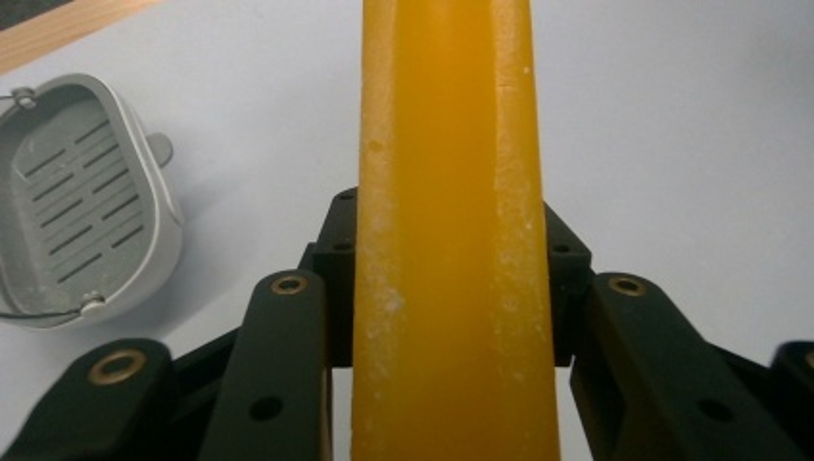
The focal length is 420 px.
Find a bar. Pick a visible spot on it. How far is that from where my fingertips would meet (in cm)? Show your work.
Where the fingertips would meet: at (444, 238), depth: about 11.2 cm
Bar: at (452, 145), depth: about 7.6 cm
Forward = object depth - fingertip depth = 7.6 - 11.2 = -3.6 cm
Right of the fingertips: about -0.2 cm
Down from the fingertips: about -1.8 cm
Total distance = sqrt(forward^2 + right^2 + down^2) = sqrt((-3.6)^2 + (-0.2)^2 + (-1.8)^2) = 4.0 cm
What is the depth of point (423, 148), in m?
0.08
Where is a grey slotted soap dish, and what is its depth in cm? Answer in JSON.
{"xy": [77, 193], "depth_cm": 20.8}
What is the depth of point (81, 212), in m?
0.20
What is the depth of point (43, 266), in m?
0.20
